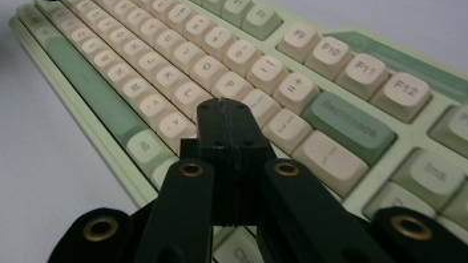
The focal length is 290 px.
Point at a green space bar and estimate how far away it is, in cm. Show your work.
Pixel: (113, 112)
Opposite edges: (83, 97), (103, 80)
Apparent size = √((103 − 83)² + (97 − 80)²) = 26 px
Physical size ≈ 1.6 cm
Distance from the camera = focal length × physical size / apparent size = 290 × 1.6 / 26 = 17.8 cm
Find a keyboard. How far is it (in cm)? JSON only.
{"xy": [157, 40], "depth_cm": 19.1}
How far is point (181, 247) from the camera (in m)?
0.047
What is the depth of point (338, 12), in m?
0.212
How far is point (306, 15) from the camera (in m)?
0.218
